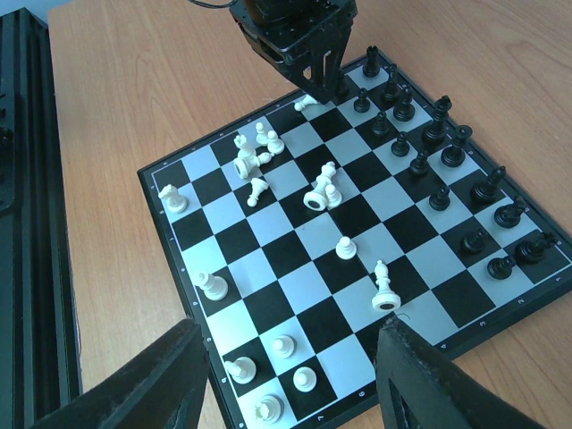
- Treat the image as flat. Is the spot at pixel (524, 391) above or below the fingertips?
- below
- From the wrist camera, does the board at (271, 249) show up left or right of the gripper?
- left
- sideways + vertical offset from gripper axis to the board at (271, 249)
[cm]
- 1.7 cm left, 8.1 cm down
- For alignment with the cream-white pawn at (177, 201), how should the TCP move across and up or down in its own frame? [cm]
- 10.2 cm left, 5.4 cm down
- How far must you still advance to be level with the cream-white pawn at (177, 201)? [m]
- about 0.214 m
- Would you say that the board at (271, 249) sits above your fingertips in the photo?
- yes
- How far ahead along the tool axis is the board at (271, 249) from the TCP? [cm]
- about 17.7 cm
